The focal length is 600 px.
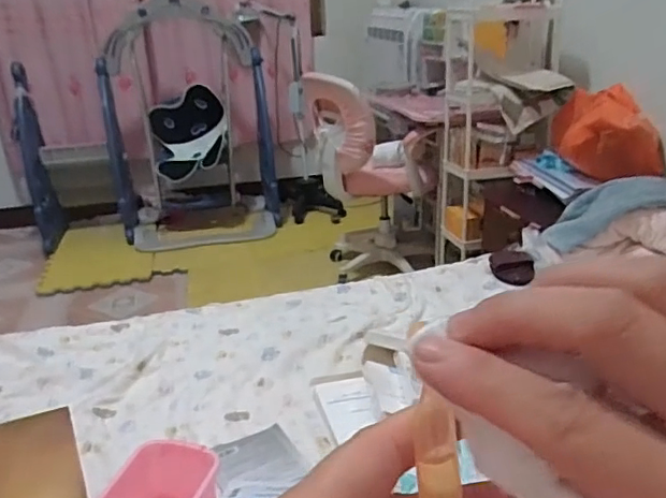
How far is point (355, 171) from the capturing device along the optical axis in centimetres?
233.8

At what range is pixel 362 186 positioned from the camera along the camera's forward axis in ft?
7.889

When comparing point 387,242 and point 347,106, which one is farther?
point 387,242

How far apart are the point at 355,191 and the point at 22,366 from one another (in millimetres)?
1494

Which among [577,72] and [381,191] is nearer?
[577,72]

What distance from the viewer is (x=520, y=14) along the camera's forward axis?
215.0cm

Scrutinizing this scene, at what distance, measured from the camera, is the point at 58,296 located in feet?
8.178

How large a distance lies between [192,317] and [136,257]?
5.375 ft

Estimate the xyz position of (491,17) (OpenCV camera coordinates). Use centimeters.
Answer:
(56.9, -83.1, 217.2)

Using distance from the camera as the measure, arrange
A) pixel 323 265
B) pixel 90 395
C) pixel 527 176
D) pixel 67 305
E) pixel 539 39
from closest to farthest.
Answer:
pixel 90 395, pixel 527 176, pixel 539 39, pixel 67 305, pixel 323 265

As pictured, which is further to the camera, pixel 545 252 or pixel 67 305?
pixel 67 305

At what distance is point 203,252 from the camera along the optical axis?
115.19 inches

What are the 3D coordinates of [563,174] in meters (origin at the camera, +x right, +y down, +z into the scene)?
(0.708, -0.229, 1.857)

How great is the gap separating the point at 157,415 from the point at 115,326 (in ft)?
1.101

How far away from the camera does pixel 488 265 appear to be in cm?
144.4

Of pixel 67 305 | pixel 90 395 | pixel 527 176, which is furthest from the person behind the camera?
pixel 67 305

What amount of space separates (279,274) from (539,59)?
52.97 inches

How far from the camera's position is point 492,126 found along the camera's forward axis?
2.007 m

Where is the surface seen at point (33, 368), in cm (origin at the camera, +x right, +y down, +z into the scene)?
(-54.4, 21.8, 110.0)

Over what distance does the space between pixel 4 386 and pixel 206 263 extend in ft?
5.812

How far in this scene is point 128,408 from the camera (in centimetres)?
99.6

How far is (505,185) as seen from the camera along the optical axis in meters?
1.995

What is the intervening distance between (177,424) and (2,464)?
0.285 metres
